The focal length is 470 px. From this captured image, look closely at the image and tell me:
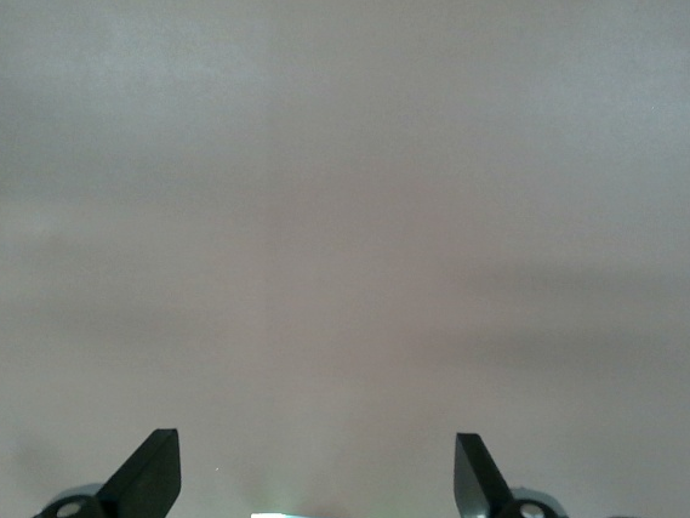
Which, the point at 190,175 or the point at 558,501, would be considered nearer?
the point at 190,175

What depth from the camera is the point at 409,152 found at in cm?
53.2

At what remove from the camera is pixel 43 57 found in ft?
1.738

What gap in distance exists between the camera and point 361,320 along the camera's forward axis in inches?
22.80

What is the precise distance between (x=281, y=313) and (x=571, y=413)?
1.292 feet

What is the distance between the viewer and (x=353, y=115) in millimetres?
526

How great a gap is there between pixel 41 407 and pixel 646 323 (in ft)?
2.597

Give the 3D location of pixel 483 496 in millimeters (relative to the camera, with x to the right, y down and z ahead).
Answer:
(34, 59, 114)

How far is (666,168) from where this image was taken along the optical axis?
1.710ft

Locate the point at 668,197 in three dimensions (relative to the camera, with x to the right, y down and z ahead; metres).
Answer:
(0.371, -0.071, 0.528)

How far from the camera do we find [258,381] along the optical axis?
1.985ft

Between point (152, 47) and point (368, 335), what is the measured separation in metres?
0.410

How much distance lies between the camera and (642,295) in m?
0.554

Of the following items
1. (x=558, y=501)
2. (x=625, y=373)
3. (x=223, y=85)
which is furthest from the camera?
(x=558, y=501)

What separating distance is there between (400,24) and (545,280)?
0.334 metres

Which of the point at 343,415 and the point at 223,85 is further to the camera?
the point at 343,415

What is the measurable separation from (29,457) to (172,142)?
0.489m

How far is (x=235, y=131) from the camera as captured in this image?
0.536m

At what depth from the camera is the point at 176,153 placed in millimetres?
545

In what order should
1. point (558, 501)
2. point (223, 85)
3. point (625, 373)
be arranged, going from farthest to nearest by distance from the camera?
point (558, 501) → point (625, 373) → point (223, 85)

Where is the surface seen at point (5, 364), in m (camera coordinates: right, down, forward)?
(-0.448, 0.140, 0.618)

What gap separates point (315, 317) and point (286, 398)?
0.120m

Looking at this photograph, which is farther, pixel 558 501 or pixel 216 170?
pixel 558 501
